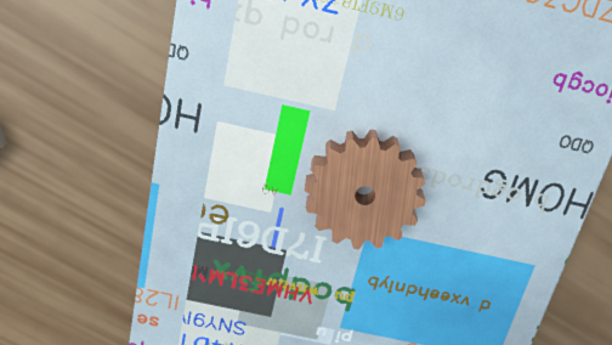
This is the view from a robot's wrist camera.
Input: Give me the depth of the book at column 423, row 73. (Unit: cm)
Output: The camera is 18.1 cm from the book at column 423, row 73.
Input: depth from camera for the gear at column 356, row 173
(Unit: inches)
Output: 7.3 in, roughly.
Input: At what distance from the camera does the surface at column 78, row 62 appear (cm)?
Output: Roughly 19.6 cm from the viewpoint.
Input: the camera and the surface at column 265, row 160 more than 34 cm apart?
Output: no
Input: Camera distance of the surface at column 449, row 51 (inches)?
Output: Its depth is about 7.0 in.
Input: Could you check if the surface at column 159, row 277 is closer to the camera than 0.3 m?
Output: yes
